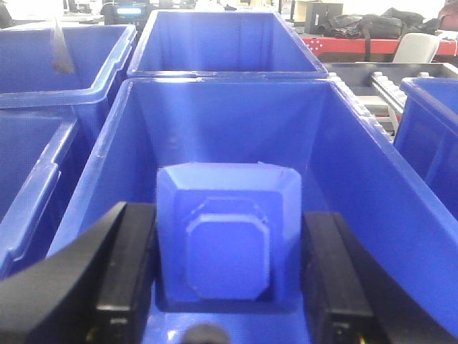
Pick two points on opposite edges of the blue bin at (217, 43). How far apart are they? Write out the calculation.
Real span ≈ 34.3 cm
Edges: (139, 43), (305, 44)
Apparent span = √((305 - 139)² + (44 - 43)²) = 166 px
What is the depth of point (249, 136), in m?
0.628
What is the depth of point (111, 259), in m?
0.088
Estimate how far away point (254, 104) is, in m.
0.596
